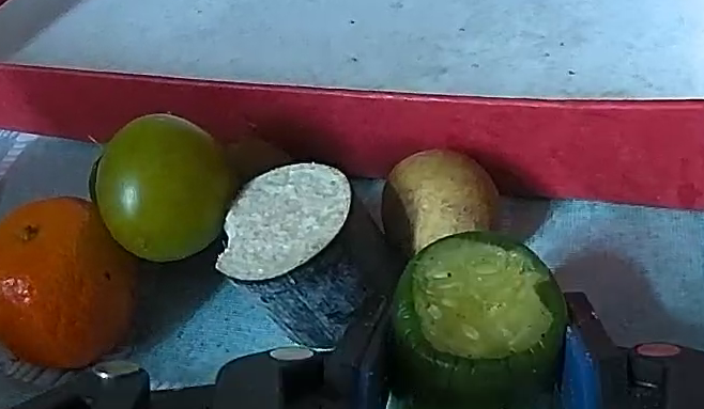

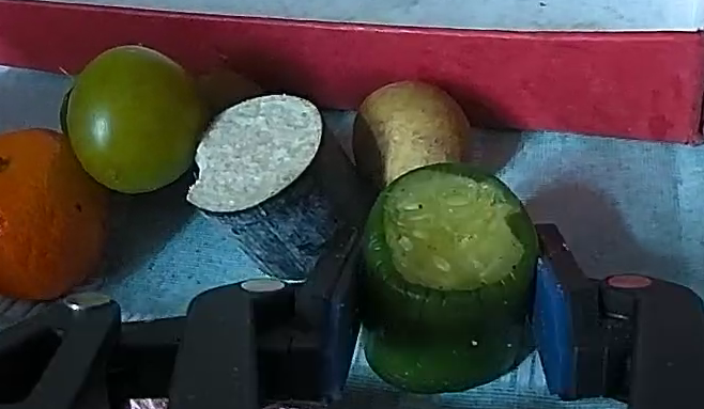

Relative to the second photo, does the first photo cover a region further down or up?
Up.
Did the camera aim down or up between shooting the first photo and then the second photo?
Down.
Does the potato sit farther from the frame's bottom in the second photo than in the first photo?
Yes.
